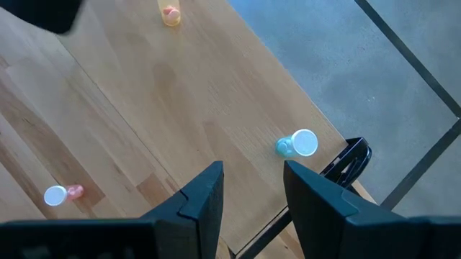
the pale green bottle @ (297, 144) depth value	8.9 inches
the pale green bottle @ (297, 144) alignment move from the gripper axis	Right: 1.9 inches; down: 1.4 inches
